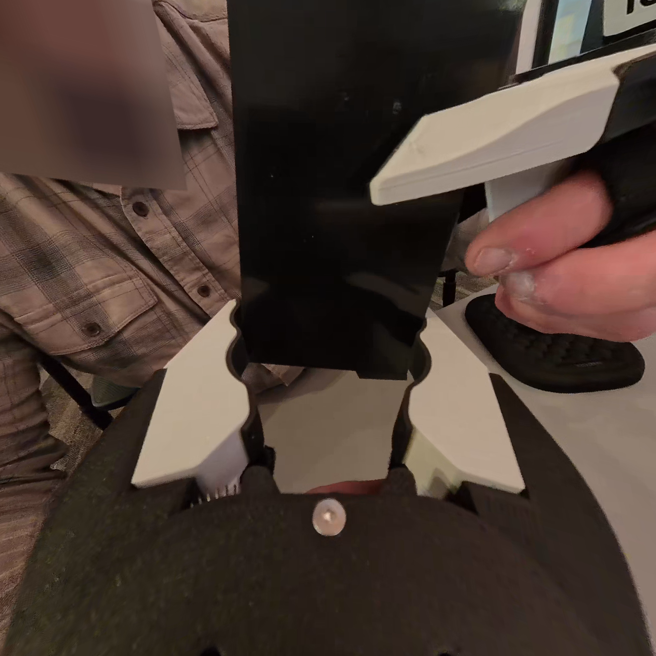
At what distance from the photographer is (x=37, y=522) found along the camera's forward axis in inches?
7.87

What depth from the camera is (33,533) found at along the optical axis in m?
0.194

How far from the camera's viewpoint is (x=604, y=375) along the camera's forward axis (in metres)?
0.262

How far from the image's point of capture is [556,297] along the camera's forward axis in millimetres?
90

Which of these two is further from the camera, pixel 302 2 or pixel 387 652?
pixel 302 2

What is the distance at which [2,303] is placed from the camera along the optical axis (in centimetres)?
20.8

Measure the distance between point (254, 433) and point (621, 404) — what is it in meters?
0.338

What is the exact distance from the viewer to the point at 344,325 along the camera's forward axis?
4.25 inches

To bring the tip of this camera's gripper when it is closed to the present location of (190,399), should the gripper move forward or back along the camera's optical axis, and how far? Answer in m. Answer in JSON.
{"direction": "back", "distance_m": 0.075}

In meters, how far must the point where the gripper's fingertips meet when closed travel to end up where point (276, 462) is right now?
0.189

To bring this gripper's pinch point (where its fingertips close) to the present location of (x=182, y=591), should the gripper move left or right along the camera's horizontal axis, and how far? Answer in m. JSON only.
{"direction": "left", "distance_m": 0.022}

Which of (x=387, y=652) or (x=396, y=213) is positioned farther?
(x=396, y=213)

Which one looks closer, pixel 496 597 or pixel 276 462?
pixel 496 597

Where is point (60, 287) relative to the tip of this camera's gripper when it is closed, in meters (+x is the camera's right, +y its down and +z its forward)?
(-0.219, -0.018, 0.073)

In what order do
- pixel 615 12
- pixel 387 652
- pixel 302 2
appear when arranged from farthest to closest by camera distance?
1. pixel 615 12
2. pixel 302 2
3. pixel 387 652

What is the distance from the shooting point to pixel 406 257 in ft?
0.310

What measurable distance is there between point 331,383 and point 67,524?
0.293m

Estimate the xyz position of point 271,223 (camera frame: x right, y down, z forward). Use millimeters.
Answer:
(-18, -33, 87)

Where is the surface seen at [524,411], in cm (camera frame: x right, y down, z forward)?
(5.4, 2.3, 7.5)

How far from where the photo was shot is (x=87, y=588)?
0.044 m

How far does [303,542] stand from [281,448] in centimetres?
24.7

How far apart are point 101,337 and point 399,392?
11.55 inches

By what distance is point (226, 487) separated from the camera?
68 mm

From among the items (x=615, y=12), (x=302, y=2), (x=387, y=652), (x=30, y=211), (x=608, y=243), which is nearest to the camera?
(x=387, y=652)

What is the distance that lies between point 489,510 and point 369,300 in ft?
0.226

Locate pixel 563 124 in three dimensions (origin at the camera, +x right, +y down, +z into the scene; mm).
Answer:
(54, -46, 63)

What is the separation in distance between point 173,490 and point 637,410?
1.178 ft
